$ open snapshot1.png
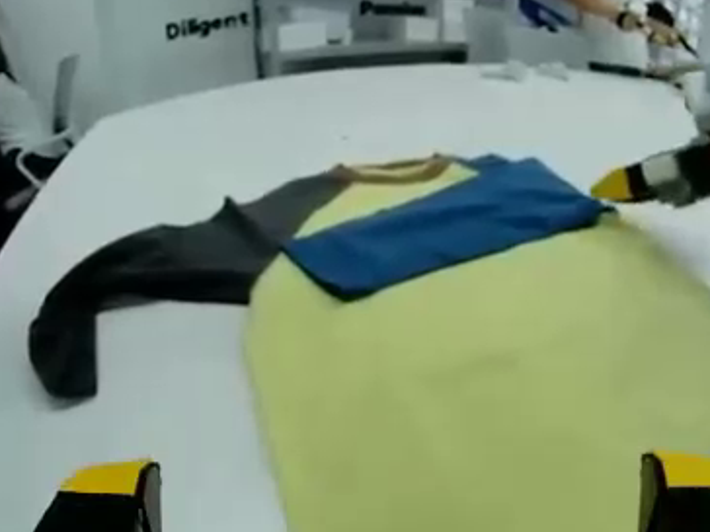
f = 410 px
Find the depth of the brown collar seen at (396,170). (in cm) 44.3cm
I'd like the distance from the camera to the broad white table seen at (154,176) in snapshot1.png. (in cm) 49.6cm
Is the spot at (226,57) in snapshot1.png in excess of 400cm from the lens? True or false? false
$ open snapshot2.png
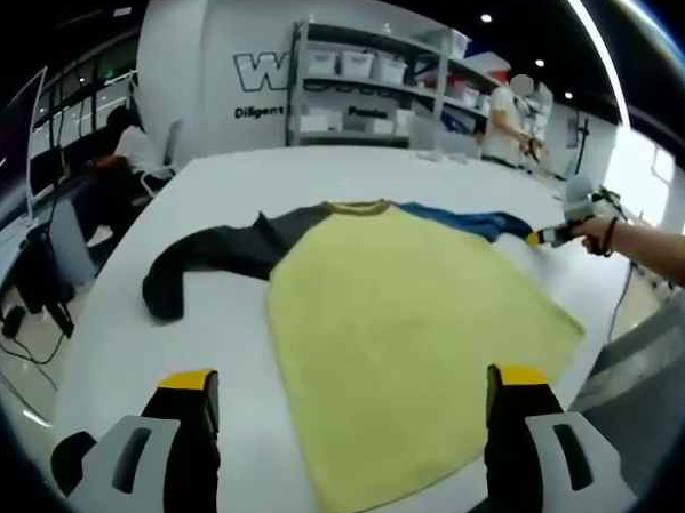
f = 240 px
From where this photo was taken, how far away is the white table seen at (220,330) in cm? 20.7cm
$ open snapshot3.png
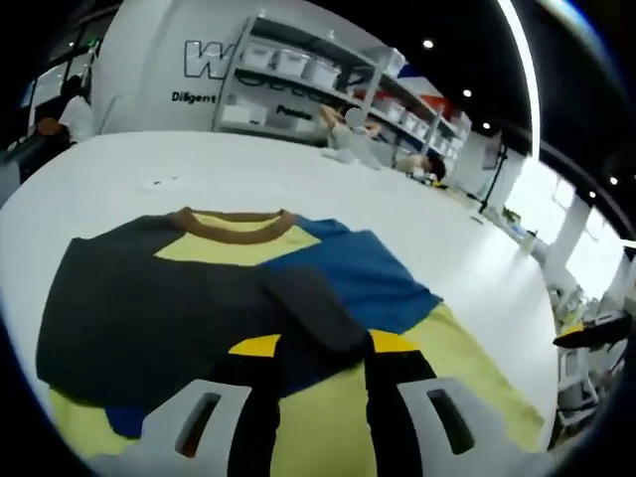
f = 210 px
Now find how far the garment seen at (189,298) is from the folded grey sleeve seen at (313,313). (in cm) 8.7cm
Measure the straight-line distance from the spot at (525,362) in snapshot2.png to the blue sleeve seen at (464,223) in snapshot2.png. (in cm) 30.6cm
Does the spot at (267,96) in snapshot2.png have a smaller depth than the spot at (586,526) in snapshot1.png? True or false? false
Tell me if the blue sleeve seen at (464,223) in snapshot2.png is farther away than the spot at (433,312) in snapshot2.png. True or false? true
